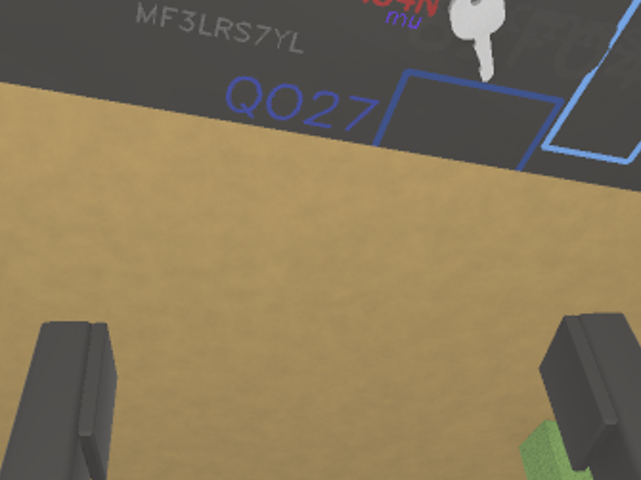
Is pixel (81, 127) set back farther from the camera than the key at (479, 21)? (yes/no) Yes.
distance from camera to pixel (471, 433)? 2.37 m.
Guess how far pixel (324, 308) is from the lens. 1.89 m.
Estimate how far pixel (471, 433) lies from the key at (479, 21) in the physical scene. 2.18 m.
